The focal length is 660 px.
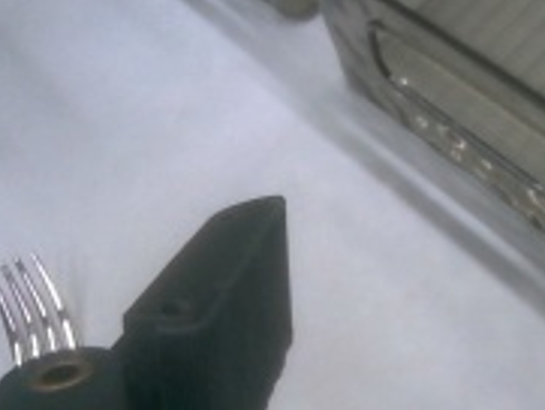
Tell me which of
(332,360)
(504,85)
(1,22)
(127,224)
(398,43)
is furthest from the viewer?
(1,22)

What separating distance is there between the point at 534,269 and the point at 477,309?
24 mm

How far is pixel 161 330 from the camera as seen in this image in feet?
0.230

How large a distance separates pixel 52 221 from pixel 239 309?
0.218m

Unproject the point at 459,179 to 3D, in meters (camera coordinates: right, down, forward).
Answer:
(0.069, -0.009, 0.236)

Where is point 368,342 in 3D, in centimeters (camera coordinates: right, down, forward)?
(3.3, 4.7, 22.1)

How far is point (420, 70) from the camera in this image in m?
0.206

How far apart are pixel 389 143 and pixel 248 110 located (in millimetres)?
63

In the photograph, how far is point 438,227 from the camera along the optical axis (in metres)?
0.231

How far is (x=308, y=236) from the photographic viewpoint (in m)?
0.245

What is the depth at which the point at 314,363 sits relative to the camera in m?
0.224

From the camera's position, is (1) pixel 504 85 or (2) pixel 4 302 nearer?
(1) pixel 504 85

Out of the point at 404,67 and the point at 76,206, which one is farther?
the point at 76,206

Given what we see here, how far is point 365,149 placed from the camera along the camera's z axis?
0.833 ft

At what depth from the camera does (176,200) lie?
27.0cm

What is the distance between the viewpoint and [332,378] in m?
0.220

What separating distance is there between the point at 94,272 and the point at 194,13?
4.92 inches

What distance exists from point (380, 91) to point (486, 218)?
2.44 inches

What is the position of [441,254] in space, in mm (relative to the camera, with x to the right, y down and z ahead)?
(60, 18, 226)

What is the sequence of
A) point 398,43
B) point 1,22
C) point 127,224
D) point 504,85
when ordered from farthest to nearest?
1. point 1,22
2. point 127,224
3. point 398,43
4. point 504,85

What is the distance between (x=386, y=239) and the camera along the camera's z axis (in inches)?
9.26

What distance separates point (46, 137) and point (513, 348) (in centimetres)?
21.2
